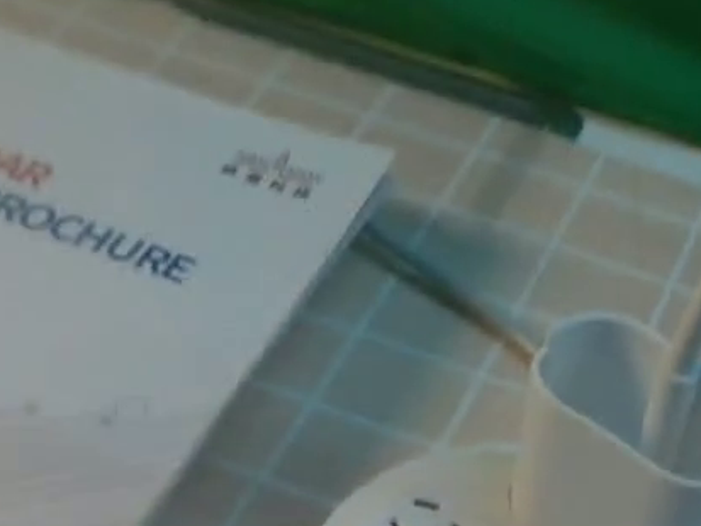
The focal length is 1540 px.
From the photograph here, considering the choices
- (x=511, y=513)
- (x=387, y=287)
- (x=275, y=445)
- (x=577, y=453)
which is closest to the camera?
(x=577, y=453)

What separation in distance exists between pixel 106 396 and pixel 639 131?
28.4cm

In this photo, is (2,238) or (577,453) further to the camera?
(2,238)

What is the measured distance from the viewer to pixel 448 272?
575 mm

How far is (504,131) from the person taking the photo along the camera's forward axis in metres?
0.642

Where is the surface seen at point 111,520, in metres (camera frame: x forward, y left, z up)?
(0.431, 0.067, -0.072)

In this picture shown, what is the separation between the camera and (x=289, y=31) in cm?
68.3

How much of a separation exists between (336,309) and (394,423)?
57mm

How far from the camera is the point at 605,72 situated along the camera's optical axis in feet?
2.104

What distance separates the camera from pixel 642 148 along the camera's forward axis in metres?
0.640

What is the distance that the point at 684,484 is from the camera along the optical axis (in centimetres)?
39.1

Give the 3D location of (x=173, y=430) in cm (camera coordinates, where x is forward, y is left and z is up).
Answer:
(45.8, 5.2, -5.0)

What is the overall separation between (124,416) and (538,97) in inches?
10.67

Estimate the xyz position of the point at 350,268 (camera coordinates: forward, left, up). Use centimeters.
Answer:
(57.2, 0.0, -0.2)

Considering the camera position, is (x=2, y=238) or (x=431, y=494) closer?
(x=431, y=494)

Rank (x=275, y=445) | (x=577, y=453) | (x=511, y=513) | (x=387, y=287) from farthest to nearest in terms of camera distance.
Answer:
(x=387, y=287) → (x=275, y=445) → (x=511, y=513) → (x=577, y=453)

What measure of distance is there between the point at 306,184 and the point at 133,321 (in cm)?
9.0

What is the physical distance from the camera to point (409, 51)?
675 mm

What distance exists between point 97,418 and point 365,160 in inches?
5.97

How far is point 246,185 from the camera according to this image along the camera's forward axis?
1.780ft

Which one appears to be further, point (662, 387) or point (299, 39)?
point (299, 39)

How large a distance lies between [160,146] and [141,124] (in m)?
0.014

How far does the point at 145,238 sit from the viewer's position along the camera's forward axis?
0.519m
